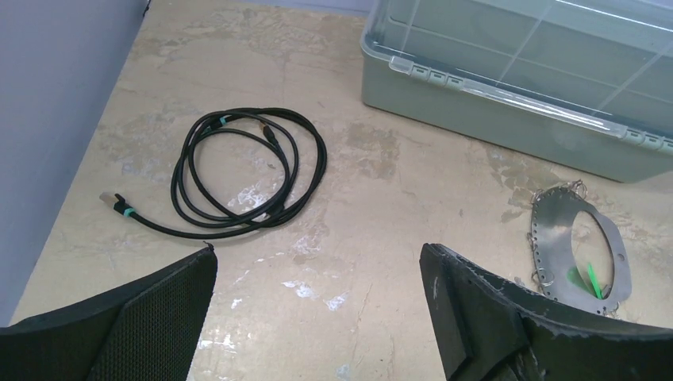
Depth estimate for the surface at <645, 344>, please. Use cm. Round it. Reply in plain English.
From the lens, the surface at <645, 344> is about 4 centimeters away.
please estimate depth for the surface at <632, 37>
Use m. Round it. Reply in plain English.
From the lens, the surface at <632, 37> is about 0.30 meters away.
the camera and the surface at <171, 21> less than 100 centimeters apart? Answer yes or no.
yes
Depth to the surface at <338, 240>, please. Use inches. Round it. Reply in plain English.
In camera coordinates, the surface at <338, 240> has a depth of 16 inches.
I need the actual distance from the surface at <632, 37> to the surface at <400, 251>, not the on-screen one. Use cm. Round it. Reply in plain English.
The actual distance between the surface at <632, 37> and the surface at <400, 251> is close to 30 centimeters.
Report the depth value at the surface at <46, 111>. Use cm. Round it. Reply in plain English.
In camera coordinates, the surface at <46, 111> has a depth of 39 centimeters.
